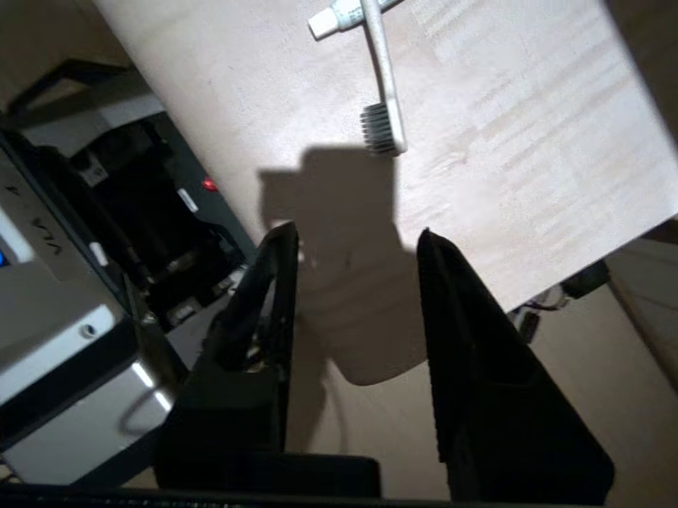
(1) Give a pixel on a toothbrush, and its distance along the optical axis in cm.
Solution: (384, 78), 22 centimeters
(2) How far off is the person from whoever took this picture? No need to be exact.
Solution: I don't see a person.
